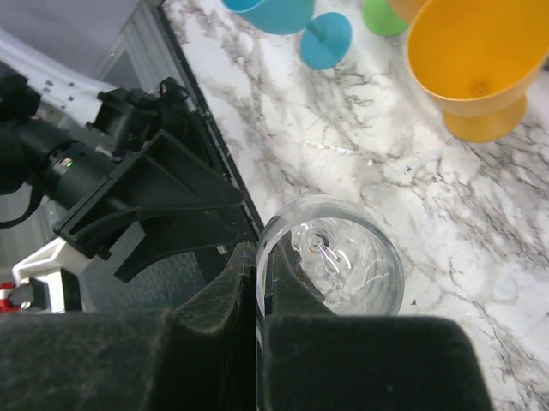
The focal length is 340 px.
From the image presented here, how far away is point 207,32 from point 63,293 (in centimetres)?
48.3

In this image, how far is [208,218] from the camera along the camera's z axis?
0.35 meters

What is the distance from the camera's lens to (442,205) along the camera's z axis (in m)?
0.37

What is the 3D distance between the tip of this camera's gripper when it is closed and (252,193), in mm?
363

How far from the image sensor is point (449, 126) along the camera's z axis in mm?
363

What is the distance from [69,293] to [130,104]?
29.3 centimetres

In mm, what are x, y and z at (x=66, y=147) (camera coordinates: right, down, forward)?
(-177, -51, 280)

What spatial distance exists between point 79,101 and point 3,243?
0.87 metres

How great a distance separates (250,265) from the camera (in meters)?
0.11

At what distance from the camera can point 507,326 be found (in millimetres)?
334

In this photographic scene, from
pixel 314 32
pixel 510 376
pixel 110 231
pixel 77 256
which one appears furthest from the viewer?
pixel 314 32

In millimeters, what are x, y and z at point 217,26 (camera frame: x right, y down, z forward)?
(-99, -302, 552)

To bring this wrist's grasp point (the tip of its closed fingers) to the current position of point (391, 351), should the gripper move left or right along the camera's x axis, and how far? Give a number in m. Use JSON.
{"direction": "right", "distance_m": 0.016}

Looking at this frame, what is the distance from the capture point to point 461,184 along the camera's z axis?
1.173ft

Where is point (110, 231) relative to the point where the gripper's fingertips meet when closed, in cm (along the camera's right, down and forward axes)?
(-11.1, -0.3, 8.5)

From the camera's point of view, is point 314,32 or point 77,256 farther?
point 314,32

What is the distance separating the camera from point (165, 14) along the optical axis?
624 mm

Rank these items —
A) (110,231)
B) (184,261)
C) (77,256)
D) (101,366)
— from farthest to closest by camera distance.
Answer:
(184,261) → (77,256) → (110,231) → (101,366)

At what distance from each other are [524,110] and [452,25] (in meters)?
0.14

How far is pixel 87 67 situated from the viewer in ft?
2.39

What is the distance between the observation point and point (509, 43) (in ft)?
0.81

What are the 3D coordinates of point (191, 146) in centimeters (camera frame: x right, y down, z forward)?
(-14.6, -10.4, 57.3)

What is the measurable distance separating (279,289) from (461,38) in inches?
10.68

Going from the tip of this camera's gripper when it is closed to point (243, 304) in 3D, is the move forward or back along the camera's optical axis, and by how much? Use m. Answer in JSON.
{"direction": "back", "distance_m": 0.067}

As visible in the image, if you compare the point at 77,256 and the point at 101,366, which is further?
the point at 77,256

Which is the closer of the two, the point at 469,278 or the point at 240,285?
the point at 240,285

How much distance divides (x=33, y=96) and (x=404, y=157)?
381mm
